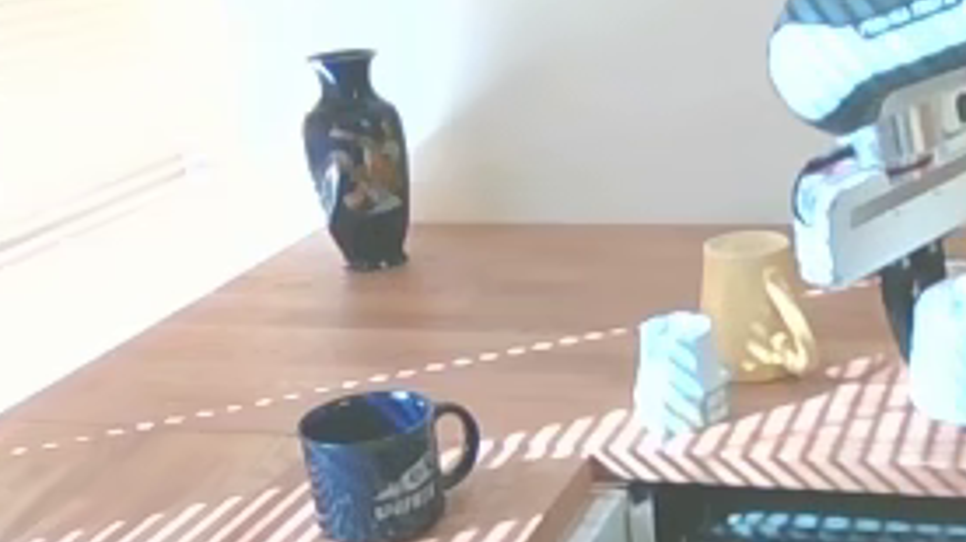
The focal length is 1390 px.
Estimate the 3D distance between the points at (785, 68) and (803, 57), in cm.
1.8
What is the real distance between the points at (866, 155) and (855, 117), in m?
0.14
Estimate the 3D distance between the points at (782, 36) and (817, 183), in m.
0.15
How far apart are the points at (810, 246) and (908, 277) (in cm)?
10.3
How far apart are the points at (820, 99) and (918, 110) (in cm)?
15.1
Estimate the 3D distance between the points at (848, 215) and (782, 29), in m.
0.18
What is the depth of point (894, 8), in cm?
81.7
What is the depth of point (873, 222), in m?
1.04
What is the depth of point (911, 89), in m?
0.90
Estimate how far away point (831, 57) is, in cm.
86.8
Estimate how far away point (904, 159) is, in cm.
103.5
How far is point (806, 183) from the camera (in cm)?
101.5
